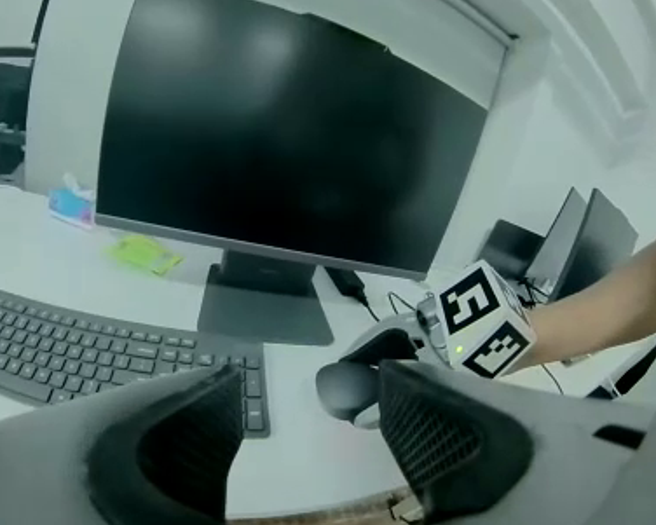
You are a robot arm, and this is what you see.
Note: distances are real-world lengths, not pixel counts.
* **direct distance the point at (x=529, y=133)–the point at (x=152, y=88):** 47.0 in
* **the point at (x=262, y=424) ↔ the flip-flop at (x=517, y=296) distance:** can't see any flip-flop
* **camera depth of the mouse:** 10.3 in
